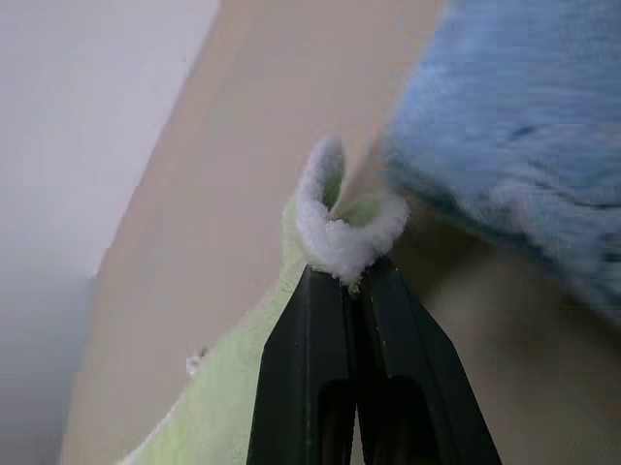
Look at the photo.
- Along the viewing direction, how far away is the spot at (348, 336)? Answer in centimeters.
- It's 6.6cm away.
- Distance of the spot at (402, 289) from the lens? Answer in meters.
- Roughly 0.071m.
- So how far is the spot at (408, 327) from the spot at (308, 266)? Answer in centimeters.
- My estimate is 2.2cm.
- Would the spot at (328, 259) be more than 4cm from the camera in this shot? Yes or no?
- Yes.
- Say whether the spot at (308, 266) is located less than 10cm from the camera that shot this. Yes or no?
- Yes.
